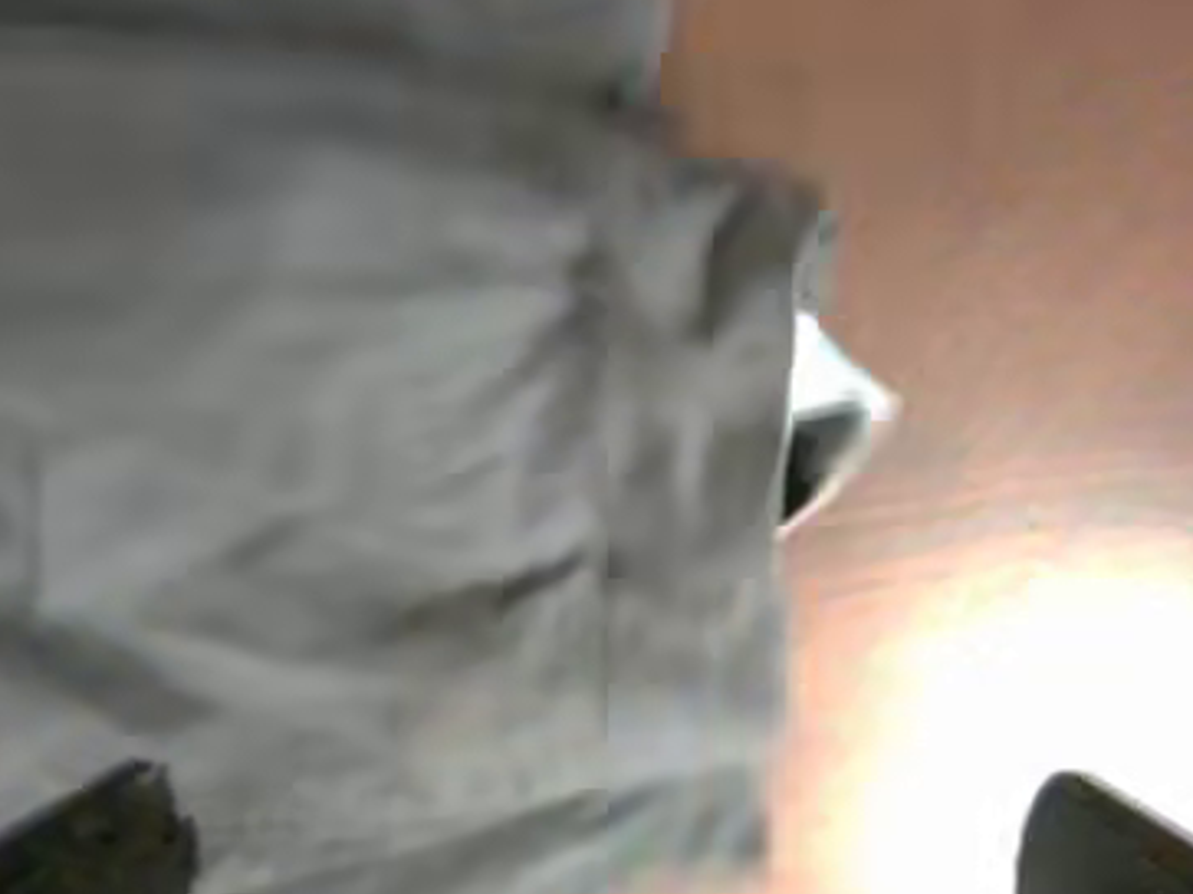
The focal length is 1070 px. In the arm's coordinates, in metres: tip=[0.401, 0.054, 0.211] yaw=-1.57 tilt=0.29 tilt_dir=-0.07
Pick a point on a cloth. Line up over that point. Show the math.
Cloth: at (172, 366)
Going straight down, the gripper lands at: (586, 441)
Gap right in the picture ≈ -0.119 m
Gap up in the picture ≈ 0.022 m
Picture right, in the arm's axes = (cos(yaw), sin(yaw)) = (cos(-1.57), sin(-1.57)) = (0.001, -1.000)
Picture up, in the arm's axes = (-sin(yaw), cos(yaw)) = (1.000, 0.001)
Move = gap right * picture right + gap up * picture up = -0.119 * (0.001, -1.000) + 0.022 * (1.000, 0.001) = (0.022, 0.119) m
Goal = tip + move = (0.401, 0.054) + (0.022, 0.119) = (0.423, 0.173) m
Length of the move = sqrt(0.022^2 + 0.119^2) = 0.121 m
Lined up before the move (within 0.02 m)? 0.121 >= 0.02, so no
